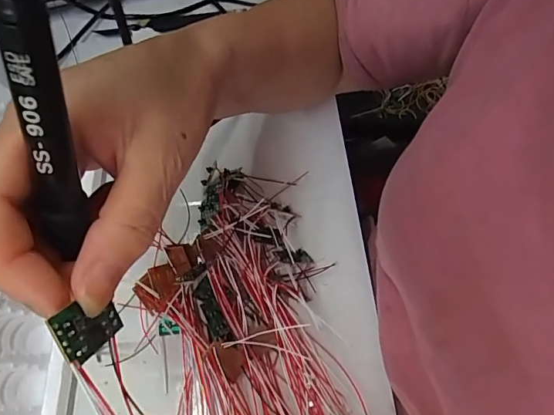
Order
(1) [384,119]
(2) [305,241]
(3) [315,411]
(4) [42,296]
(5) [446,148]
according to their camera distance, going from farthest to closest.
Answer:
(1) [384,119] > (2) [305,241] > (3) [315,411] > (5) [446,148] > (4) [42,296]

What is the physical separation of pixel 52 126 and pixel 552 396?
0.212m

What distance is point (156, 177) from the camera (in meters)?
0.158

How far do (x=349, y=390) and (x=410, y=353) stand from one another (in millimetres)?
53

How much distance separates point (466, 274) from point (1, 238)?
0.199 meters

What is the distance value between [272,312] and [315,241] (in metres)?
0.069

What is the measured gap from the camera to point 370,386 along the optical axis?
304mm

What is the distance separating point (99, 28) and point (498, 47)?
1.284ft

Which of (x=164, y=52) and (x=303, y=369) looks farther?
(x=303, y=369)

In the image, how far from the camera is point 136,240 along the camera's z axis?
5.91 inches

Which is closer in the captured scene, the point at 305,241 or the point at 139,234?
the point at 139,234

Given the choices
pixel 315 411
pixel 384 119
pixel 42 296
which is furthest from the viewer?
pixel 384 119

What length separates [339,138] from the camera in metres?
0.380

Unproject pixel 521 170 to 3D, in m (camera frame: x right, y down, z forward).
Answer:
(0.106, -0.016, 0.193)

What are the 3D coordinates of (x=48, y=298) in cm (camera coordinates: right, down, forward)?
(-7.2, 2.9, 13.5)

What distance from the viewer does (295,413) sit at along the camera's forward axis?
295 mm

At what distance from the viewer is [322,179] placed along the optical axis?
36.8 cm

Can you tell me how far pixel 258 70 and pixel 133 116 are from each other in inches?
4.49

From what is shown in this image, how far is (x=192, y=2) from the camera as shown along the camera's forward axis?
46.1 centimetres

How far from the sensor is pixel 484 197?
0.685 ft

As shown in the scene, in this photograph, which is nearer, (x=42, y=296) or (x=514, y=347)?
(x=42, y=296)

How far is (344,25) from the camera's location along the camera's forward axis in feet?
1.049

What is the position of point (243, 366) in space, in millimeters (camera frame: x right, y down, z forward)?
(-23, 109, 296)
